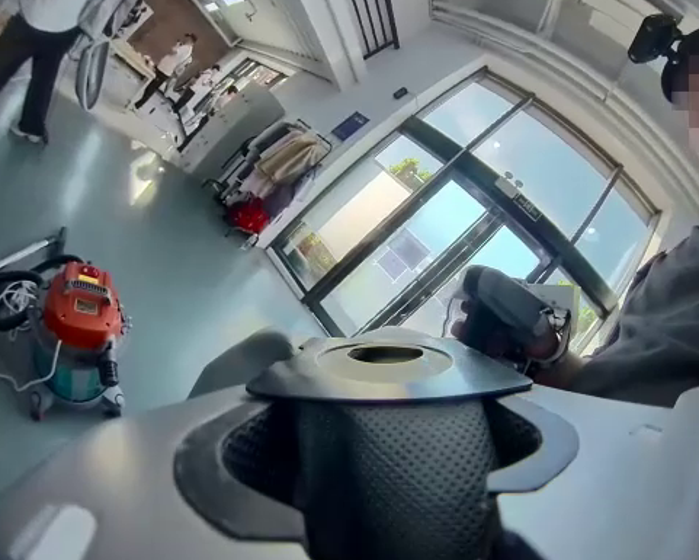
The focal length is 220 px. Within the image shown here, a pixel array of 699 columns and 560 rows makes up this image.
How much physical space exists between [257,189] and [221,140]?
49.59 inches

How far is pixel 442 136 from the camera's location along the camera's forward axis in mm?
2284

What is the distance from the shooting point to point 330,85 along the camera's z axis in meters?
2.671

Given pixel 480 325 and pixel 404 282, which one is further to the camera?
pixel 404 282

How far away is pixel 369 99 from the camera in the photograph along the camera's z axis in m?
2.397

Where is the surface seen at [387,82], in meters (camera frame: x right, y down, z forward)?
(0.427, -2.737, 2.352)

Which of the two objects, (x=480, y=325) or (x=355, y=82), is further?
(x=355, y=82)

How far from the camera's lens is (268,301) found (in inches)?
81.55

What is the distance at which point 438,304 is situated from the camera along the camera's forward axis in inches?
84.86

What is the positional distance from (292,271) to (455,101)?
10.728 feet

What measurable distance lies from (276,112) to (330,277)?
2.615m

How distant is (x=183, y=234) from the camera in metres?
1.689

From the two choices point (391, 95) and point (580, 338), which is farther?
point (391, 95)

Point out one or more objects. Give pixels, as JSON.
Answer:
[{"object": "vacuum", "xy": [77, 325]}, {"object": "collar", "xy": [385, 365]}]

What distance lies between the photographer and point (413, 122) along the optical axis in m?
2.426

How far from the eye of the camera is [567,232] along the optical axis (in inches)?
66.96

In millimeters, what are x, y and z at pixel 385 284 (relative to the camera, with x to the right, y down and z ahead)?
(397, 49, 2378)

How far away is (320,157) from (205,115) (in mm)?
2894
